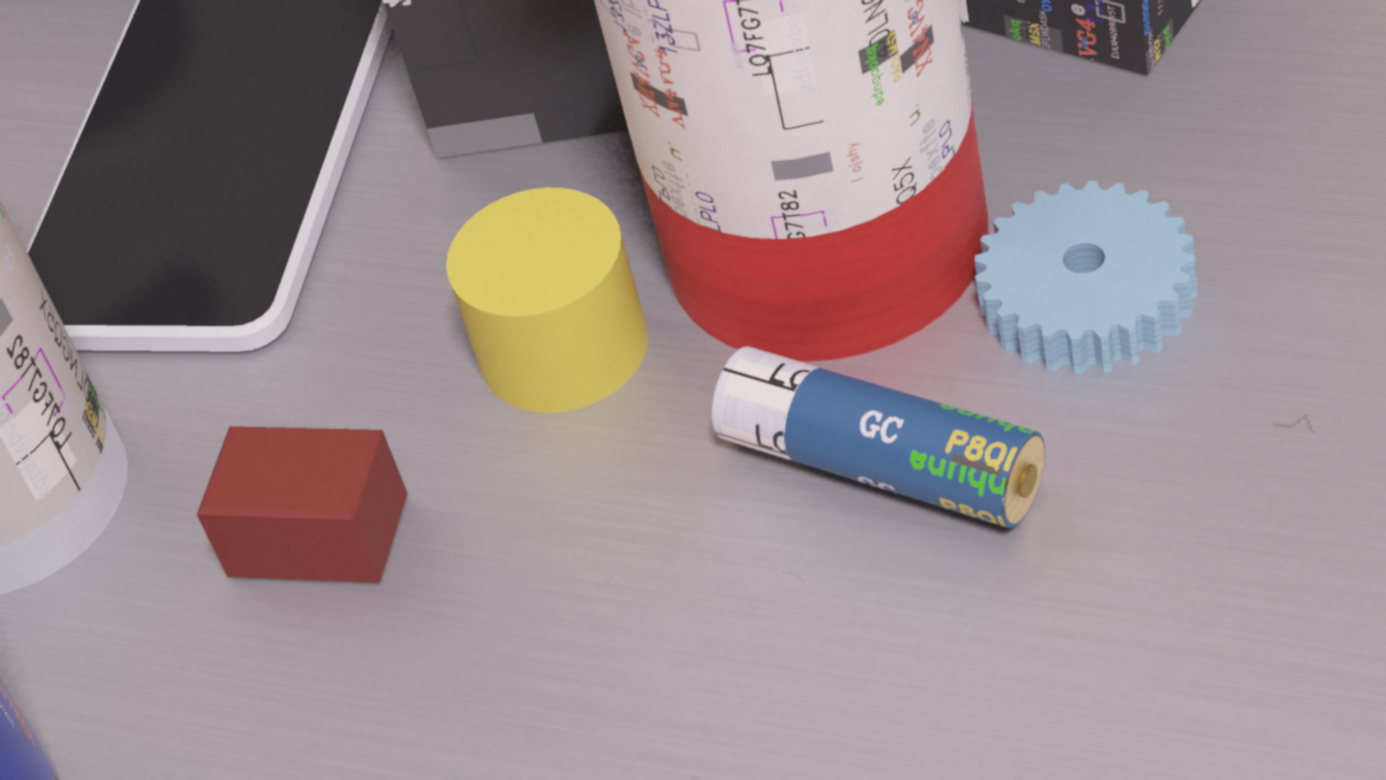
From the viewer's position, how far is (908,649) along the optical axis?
575mm

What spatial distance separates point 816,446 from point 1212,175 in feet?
0.406

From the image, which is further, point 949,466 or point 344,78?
point 344,78

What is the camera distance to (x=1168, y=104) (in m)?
0.667

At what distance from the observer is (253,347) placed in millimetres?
665

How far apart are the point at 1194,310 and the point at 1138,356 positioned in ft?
0.063

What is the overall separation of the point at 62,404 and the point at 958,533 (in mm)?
197

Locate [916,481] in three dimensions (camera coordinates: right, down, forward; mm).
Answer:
(47, 19, 587)

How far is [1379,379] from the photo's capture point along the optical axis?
0.600 meters

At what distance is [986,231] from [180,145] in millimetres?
208

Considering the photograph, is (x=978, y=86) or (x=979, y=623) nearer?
(x=979, y=623)

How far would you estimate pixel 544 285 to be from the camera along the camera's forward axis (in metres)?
0.618

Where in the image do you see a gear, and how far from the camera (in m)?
(1086, 277), 0.619 m

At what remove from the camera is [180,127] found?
71.4 cm

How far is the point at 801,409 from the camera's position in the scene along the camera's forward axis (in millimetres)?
598

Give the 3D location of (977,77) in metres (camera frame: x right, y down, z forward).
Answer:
(0.069, -0.076, 0.685)

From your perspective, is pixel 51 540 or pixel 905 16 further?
pixel 51 540

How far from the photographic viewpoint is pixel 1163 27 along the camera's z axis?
2.208 ft

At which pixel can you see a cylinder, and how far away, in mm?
[548, 299], 615 mm
